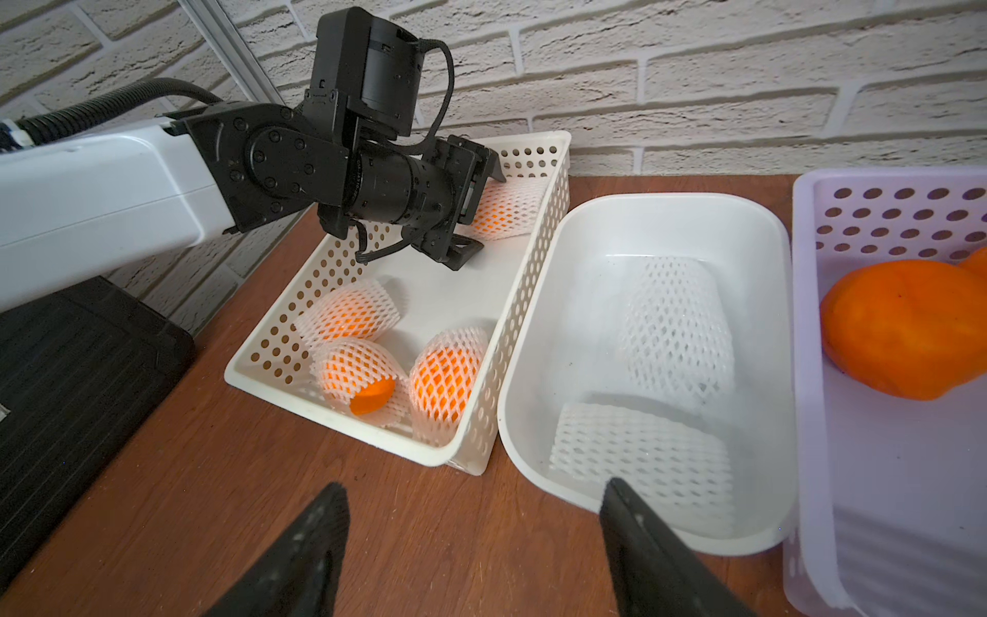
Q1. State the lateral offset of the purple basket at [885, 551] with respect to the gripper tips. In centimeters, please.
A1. Right 21.8 centimeters.

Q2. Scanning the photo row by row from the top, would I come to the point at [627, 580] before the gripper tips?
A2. No.

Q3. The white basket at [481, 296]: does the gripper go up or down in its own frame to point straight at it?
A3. Down.

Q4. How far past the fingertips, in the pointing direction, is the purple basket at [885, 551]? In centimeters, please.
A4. 5.0 centimeters.

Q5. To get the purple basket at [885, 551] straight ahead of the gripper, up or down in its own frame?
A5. Down.

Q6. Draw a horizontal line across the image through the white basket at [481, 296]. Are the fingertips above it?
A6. No.

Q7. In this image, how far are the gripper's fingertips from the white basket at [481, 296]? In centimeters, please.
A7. 29.0 centimeters.

